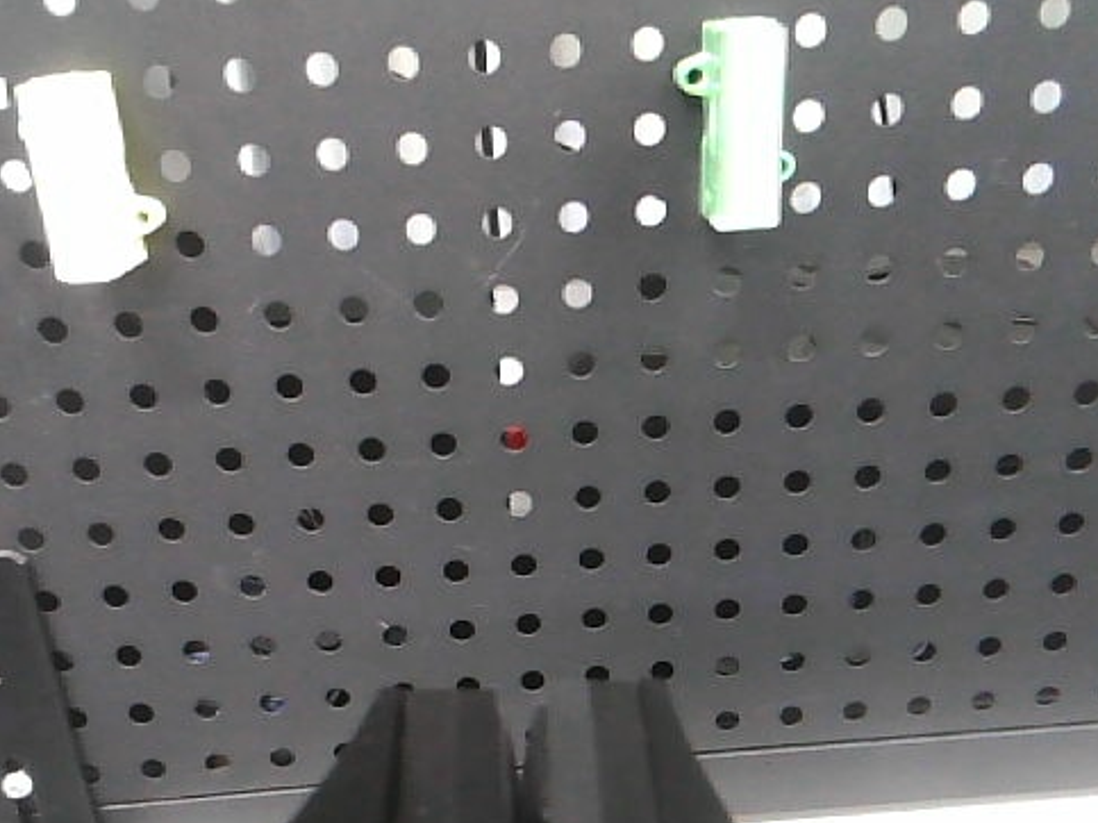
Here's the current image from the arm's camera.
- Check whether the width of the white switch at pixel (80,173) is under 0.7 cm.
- Nope
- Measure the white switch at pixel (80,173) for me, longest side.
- 3.8 cm
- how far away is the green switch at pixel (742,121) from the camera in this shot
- 21.3 cm
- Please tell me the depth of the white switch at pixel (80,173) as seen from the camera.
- 21.3 cm
